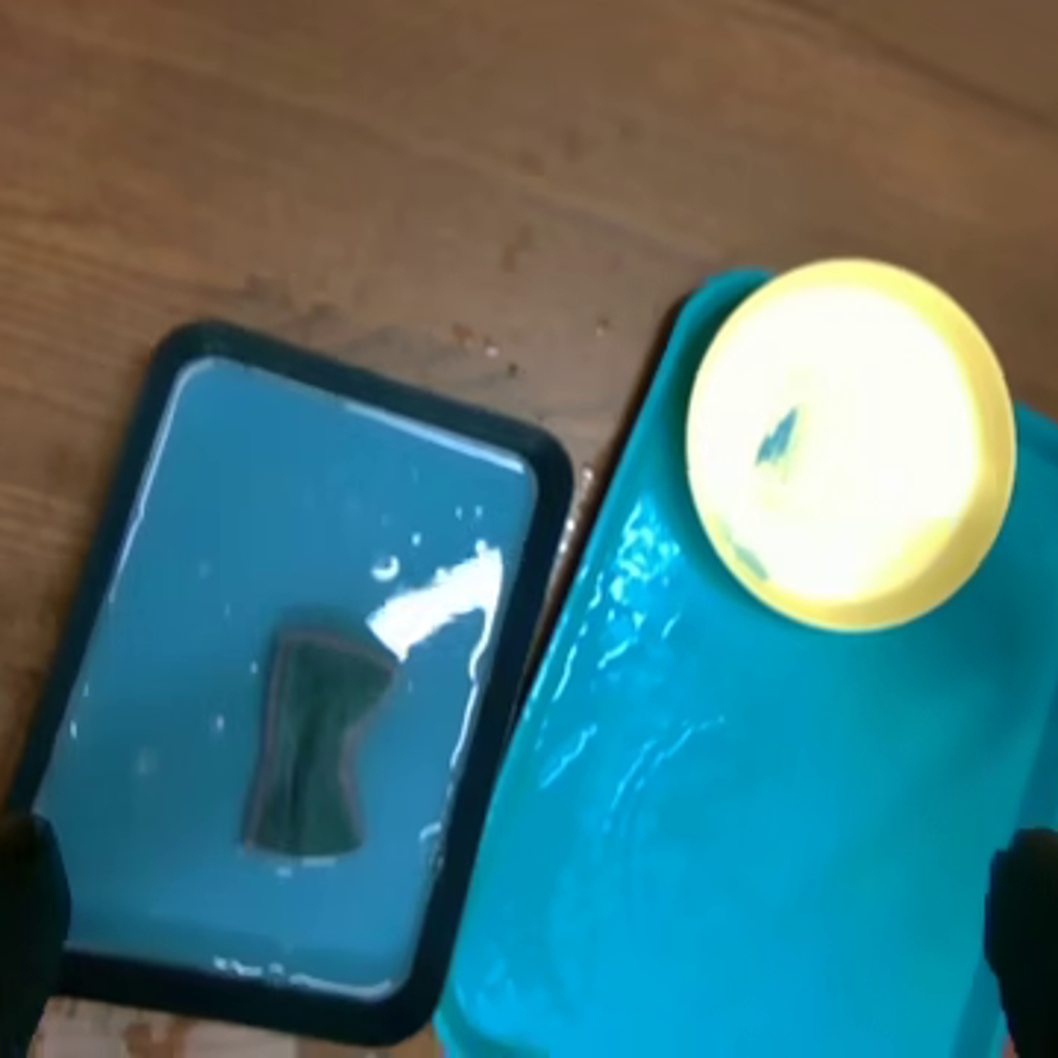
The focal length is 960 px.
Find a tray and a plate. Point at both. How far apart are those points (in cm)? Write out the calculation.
Tray: at (821, 853), depth ≈ 48.8 cm
Plate: at (850, 442), depth ≈ 50.4 cm
Gap across the image ≈ 21.3 cm
Depth gap = 50.4 - 48.8 = 1.6 cm
Straight-line distance = √(gap across the image² + depth gap²) = √(21.3² + 1.6²) = 21.4 cm
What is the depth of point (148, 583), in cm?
41.1
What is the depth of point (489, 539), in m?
0.452
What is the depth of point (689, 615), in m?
0.480
